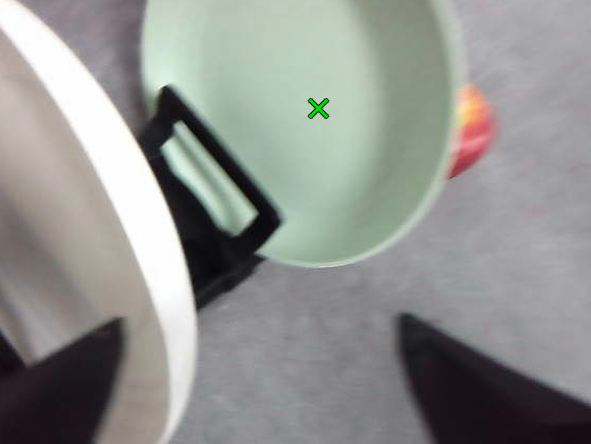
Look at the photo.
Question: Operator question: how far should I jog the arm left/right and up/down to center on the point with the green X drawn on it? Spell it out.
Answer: Right by three centimetres, up by four centimetres.

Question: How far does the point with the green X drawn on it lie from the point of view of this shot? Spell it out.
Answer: Twenty-seven centimetres.

